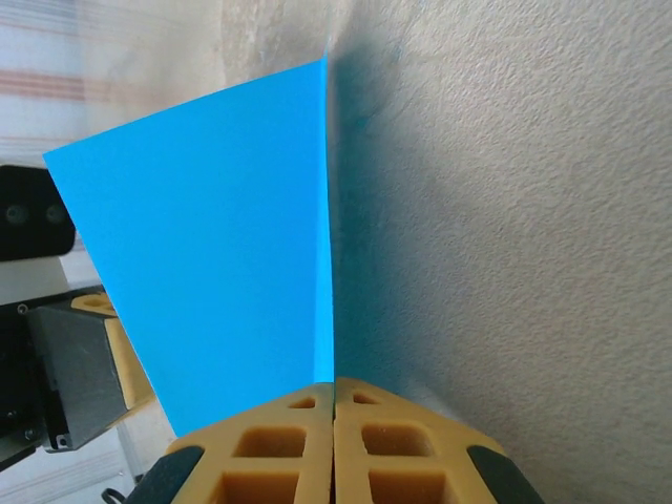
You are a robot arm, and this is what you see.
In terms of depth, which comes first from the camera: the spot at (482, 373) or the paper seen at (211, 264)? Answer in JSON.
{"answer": "spot at (482, 373)"}
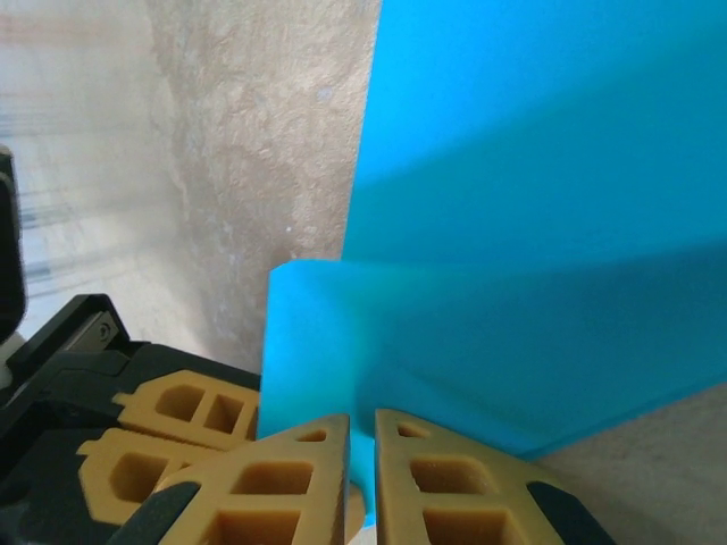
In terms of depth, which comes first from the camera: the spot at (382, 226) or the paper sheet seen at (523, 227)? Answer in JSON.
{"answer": "paper sheet seen at (523, 227)"}
